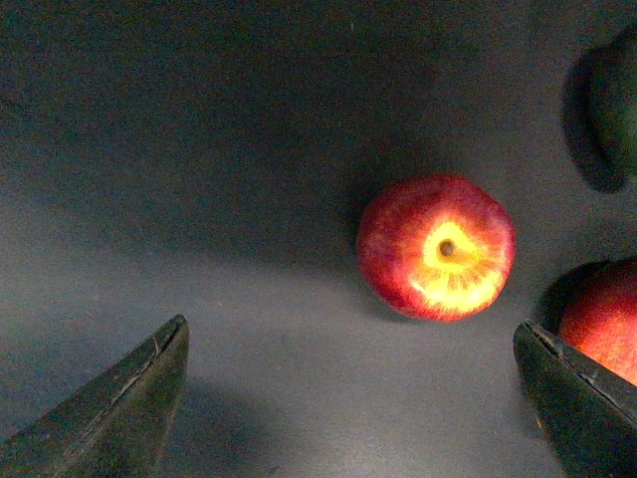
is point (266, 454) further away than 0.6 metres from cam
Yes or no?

No.

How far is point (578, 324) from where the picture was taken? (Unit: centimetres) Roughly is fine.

Around 22 centimetres.

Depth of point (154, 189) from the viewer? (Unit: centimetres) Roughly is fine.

Around 24 centimetres.

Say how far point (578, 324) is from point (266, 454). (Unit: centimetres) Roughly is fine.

Around 20 centimetres.

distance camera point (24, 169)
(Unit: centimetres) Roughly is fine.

Around 24 centimetres.

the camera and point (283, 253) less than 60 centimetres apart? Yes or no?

Yes.

